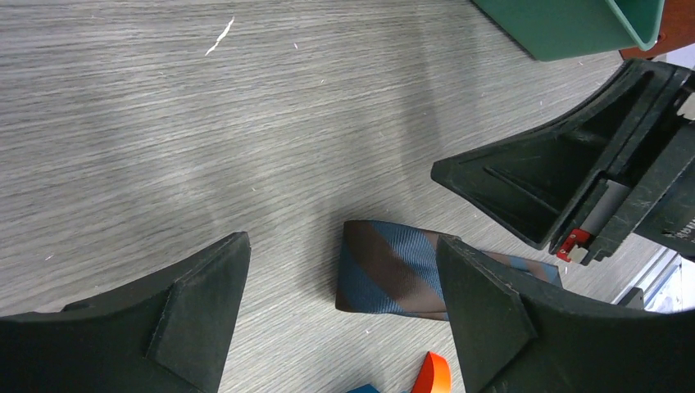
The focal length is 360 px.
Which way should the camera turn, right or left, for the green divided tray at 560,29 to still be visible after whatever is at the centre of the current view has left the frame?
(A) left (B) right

(B)

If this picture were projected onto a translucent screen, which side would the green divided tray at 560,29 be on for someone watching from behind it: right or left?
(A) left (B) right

(A)

